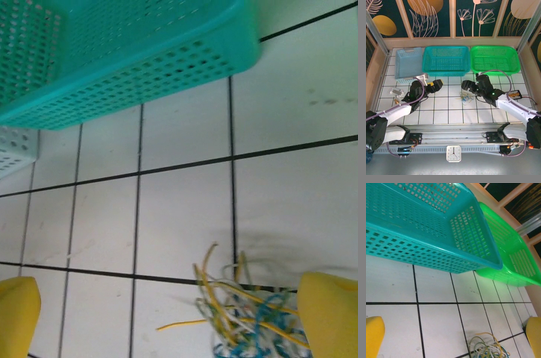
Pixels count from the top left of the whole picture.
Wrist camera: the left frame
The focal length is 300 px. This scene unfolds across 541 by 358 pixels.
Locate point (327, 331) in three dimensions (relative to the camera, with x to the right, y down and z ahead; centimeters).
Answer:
(3.9, 4.1, 8.0)

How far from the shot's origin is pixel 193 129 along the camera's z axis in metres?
0.27

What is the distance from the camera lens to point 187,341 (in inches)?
9.10

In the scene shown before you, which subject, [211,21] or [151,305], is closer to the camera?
[211,21]

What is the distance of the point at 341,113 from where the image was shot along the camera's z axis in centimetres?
20.8

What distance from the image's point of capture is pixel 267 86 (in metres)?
0.24

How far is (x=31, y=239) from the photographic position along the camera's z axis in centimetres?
37.4

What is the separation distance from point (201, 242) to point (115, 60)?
152 mm

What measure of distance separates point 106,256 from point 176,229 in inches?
3.43

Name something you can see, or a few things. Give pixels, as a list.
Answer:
- cables [249,314]

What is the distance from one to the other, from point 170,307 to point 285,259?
10.4cm

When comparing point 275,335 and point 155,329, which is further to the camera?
point 155,329

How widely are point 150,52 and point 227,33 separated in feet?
0.17

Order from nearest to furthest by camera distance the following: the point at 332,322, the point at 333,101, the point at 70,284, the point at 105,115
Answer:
the point at 332,322 < the point at 333,101 < the point at 70,284 < the point at 105,115

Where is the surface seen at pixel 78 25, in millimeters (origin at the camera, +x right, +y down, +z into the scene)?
(-145, -222, 415)

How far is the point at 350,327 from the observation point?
70mm

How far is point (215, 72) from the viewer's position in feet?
0.79

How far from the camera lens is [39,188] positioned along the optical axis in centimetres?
38.9
